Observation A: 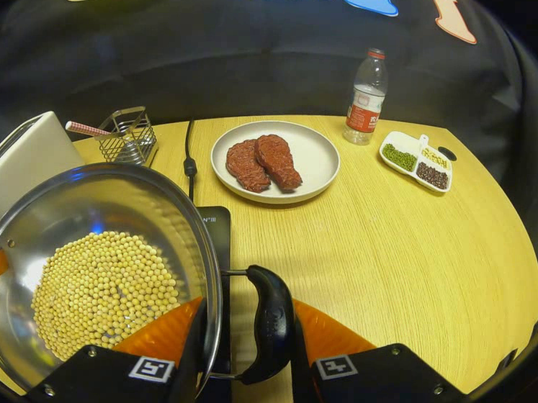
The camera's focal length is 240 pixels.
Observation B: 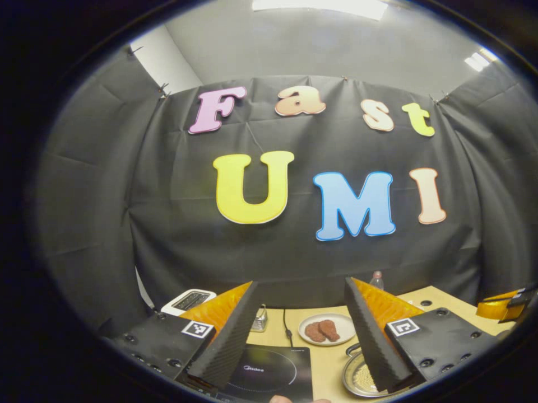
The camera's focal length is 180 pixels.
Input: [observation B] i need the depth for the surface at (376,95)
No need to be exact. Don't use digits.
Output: Twenty-nine inches
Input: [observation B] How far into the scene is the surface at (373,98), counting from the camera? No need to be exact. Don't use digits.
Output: Twenty-nine inches
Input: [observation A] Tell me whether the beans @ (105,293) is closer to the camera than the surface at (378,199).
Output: Yes
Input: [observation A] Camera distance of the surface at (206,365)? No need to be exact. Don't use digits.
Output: Three inches
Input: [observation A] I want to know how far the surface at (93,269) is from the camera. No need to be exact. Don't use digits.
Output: Six inches
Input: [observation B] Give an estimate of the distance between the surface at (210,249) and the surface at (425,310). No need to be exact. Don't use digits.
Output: Thirty-eight inches
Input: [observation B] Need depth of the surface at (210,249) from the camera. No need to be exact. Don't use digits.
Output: Twenty-nine inches
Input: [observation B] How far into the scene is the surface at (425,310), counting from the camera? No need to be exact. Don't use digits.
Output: Fourteen inches
